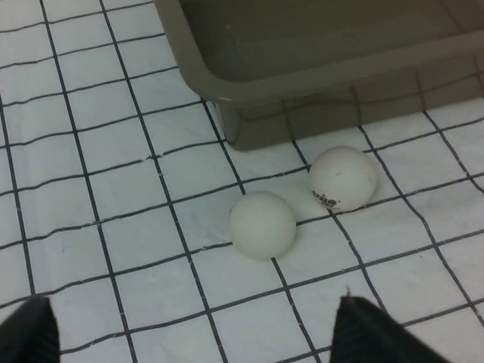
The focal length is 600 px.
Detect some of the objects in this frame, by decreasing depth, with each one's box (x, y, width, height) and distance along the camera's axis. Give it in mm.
- white ball: [309, 146, 69, 66]; 357 mm
- white ball: [228, 192, 69, 68]; 345 mm

